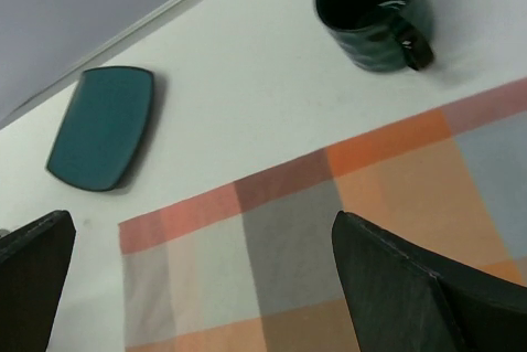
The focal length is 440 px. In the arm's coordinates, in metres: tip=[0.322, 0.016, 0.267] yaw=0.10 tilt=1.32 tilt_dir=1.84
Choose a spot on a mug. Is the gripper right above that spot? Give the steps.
Mug: at (370, 0)
Where the gripper would land: (392, 289)
Offset right in the image ≈ 0.031 m (measured in the arm's xy plane; from this camera angle, the point appears left of the landing spot)
Offset up in the image ≈ 0.266 m
Image right, in the arm's axes = (cos(yaw), sin(yaw)) = (cos(0.10), sin(0.10)) = (0.995, 0.100)
Image up, in the arm's axes = (-sin(yaw), cos(yaw)) = (-0.100, 0.995)
Move = offset right * image right + offset up * image up = 0.031 * (0.995, 0.100) + 0.266 * (-0.100, 0.995) = (0.004, 0.268) m
Target = tip + move = (0.322, 0.016) + (0.004, 0.268) = (0.326, 0.284) m
Length of the move = sqrt(0.004^2 + 0.268^2) = 0.268 m
Lined up (within 0.02 m)? 0.268 >= 0.02, so no
